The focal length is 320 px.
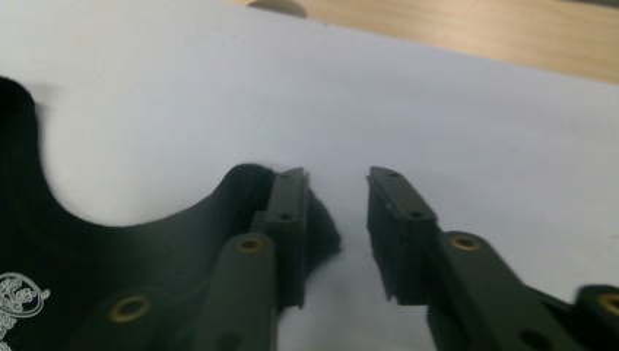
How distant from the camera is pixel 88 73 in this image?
172 mm

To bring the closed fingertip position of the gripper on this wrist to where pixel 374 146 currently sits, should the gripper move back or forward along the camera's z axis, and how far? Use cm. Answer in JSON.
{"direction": "forward", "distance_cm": 3.3}

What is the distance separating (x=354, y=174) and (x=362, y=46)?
8.1 centimetres

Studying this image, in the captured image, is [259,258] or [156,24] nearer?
[259,258]

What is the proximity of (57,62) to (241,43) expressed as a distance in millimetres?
104

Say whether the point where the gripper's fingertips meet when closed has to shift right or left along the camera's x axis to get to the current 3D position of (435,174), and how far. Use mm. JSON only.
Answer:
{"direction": "right", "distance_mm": 46}

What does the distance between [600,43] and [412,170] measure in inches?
6.82

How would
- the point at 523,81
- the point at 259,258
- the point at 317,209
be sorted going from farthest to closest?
the point at 523,81, the point at 317,209, the point at 259,258

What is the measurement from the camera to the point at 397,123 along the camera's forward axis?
0.150m

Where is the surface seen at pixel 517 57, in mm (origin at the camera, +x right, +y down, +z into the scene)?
(131, -73, 197)

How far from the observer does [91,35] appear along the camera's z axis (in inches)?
7.33

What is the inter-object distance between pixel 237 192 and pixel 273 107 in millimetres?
61

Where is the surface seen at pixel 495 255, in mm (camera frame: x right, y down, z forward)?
(38, 16, 65)

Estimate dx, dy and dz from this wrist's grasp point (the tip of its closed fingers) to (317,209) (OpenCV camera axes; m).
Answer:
(-0.005, 0.008, 0.019)

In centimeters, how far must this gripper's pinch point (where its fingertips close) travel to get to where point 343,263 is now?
2.9

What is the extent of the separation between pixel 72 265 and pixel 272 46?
0.138 m

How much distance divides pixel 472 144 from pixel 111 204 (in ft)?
0.529

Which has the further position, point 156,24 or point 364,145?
point 156,24

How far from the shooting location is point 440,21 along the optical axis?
215 mm

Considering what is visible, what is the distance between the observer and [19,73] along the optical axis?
0.173 metres

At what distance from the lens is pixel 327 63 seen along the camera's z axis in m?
0.170

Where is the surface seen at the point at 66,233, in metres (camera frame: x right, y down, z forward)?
(-0.097, 0.023, 0.126)

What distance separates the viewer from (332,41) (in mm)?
178

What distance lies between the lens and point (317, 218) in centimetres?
13.0

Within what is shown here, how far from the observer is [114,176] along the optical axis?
0.142m

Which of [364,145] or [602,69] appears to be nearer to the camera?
[364,145]

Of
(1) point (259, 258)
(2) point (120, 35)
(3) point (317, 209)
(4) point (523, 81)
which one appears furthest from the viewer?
(2) point (120, 35)
